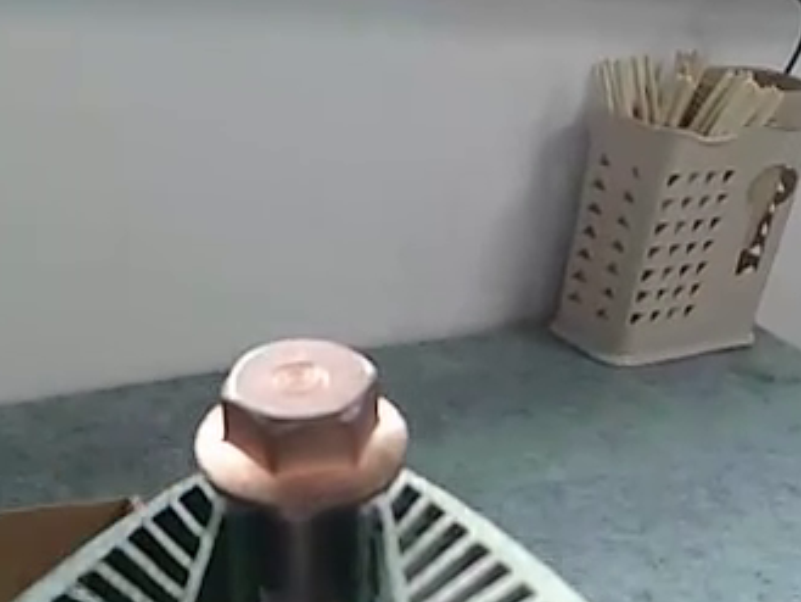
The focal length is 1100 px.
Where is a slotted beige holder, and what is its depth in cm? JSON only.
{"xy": [685, 213], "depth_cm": 64.6}
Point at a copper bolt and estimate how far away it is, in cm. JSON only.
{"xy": [300, 442], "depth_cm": 11.4}
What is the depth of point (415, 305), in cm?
68.0
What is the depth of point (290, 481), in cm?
11.5
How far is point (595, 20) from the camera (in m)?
0.652
